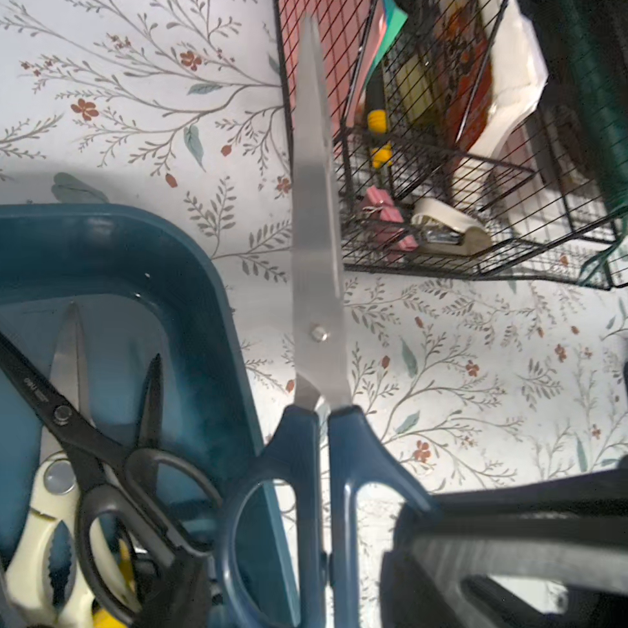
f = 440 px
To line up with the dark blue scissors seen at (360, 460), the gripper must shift right.
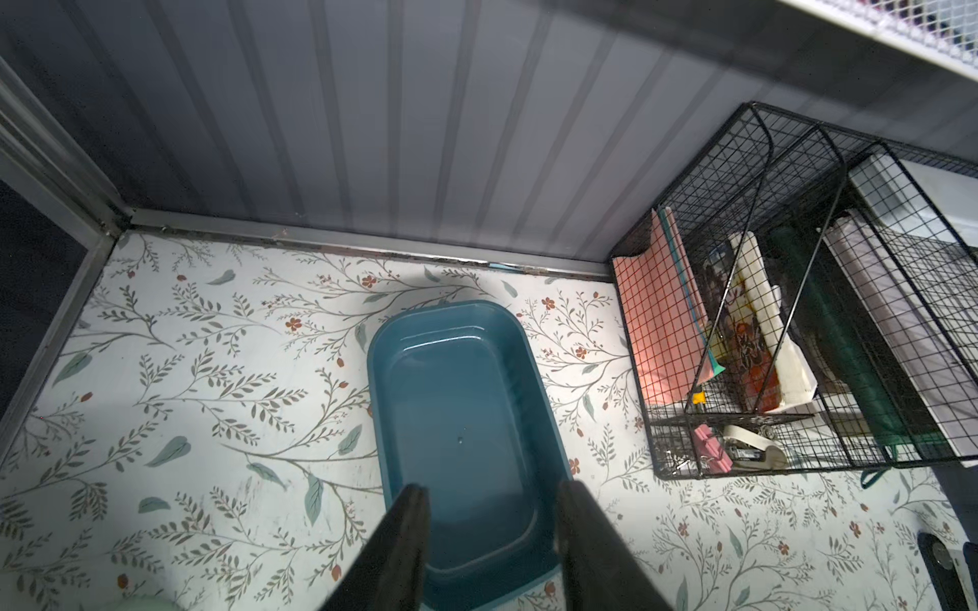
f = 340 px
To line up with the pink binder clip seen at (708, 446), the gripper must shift right.
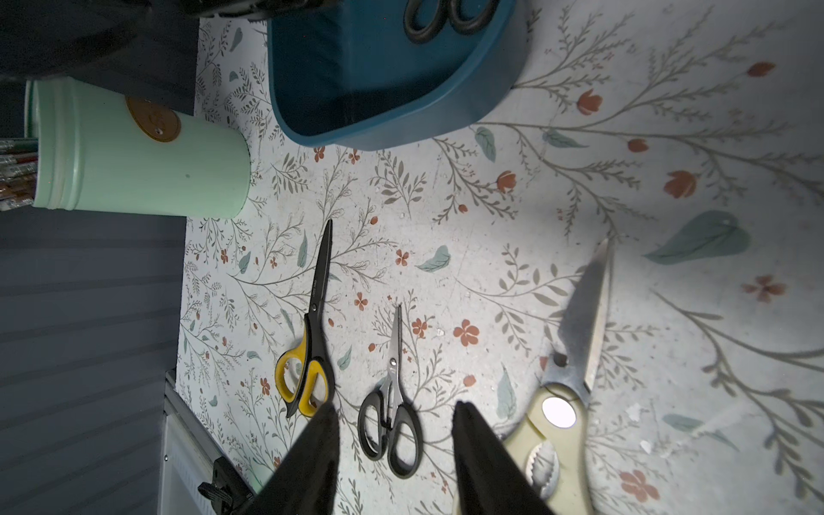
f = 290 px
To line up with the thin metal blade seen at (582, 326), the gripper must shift right.
